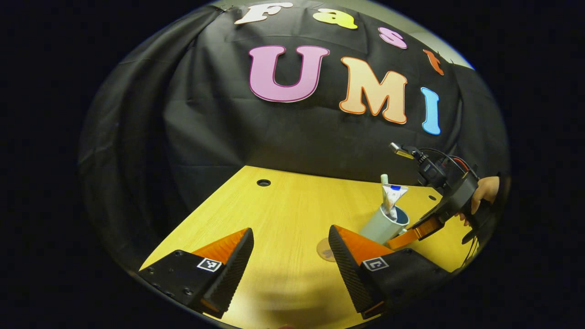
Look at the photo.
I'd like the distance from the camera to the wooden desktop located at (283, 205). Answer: I'd say 446 millimetres.
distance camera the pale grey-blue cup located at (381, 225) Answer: I'd estimate 251 millimetres.
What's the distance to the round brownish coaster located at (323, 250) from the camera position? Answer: Close to 282 millimetres.
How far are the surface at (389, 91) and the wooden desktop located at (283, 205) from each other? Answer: About 703 millimetres.
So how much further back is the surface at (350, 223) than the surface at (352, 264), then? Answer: It's 311 millimetres farther away.
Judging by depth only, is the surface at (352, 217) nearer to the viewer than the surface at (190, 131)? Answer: yes
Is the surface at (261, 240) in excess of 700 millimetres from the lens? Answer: no
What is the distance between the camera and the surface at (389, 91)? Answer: It's 468 millimetres away.
